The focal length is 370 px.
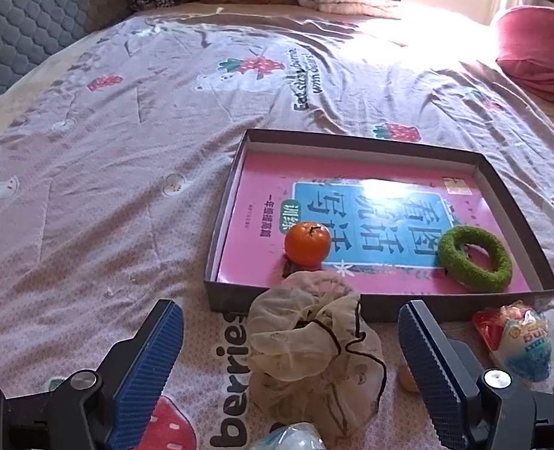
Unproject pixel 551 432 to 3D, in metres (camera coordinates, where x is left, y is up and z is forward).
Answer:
(-0.062, -0.049, 0.056)

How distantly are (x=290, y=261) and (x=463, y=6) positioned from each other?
118.39 inches

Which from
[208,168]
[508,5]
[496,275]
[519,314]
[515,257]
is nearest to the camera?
[519,314]

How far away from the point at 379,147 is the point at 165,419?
0.360 m

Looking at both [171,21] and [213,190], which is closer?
[213,190]

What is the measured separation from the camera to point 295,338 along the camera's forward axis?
0.646ft

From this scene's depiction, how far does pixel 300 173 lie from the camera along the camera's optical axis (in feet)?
1.311

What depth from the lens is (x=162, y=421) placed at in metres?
0.197

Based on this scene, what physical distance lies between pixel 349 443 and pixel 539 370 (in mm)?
138

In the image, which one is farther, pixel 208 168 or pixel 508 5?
pixel 508 5

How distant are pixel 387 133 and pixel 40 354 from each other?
48.0cm

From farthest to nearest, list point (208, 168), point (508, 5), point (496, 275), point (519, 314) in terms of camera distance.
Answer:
point (508, 5)
point (208, 168)
point (496, 275)
point (519, 314)

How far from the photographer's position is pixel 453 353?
0.084 m

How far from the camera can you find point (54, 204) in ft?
1.098

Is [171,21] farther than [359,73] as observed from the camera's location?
Yes

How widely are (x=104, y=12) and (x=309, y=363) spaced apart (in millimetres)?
1180

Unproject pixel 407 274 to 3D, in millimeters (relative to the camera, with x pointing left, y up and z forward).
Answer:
(-111, -43, 299)

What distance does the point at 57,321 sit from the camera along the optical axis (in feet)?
0.796

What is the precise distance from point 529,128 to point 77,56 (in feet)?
3.024

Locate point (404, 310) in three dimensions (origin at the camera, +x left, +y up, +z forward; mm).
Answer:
(-41, -28, 111)

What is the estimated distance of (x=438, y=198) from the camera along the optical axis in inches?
14.89

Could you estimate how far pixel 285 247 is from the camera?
0.974ft

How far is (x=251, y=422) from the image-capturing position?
0.670ft
